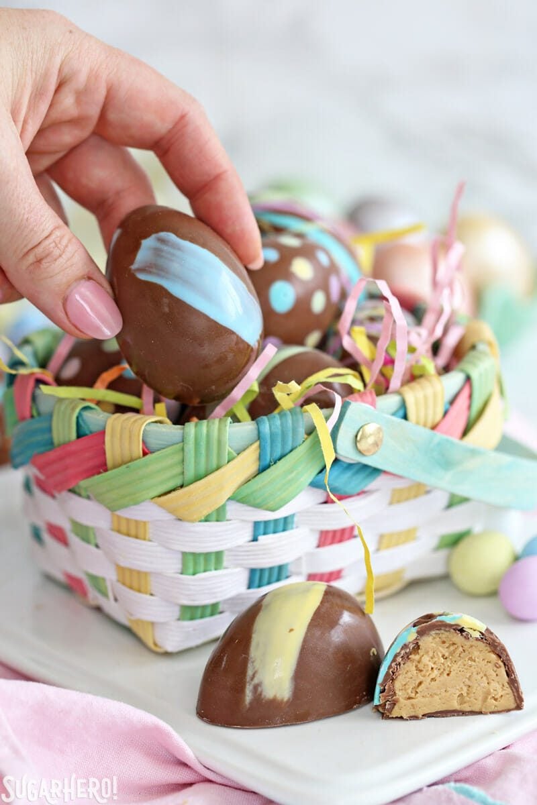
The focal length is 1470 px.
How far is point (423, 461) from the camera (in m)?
0.509
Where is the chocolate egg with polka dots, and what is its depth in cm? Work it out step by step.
Pixel: (296, 289)
Opposite edges: (290, 233), (303, 343)
Span in pixels = sqrt((303 - 290)^2 + (343 - 233)^2) = 111 px
True span: about 4.3 cm
Distance = focal length * true span / span in pixels = 1470 * 4.3 / 111 = 56.9 cm
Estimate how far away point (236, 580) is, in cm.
49.9
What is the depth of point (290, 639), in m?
0.462
